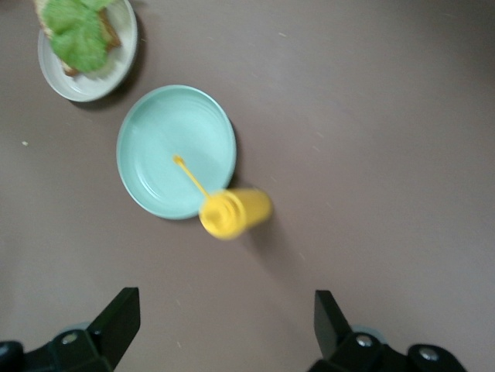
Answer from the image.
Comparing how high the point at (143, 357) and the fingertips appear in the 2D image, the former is lower.
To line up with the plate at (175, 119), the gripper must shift left.
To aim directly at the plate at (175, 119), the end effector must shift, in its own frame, up.
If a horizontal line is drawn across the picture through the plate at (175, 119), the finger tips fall below it.
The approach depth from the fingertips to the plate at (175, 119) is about 0.323 m.
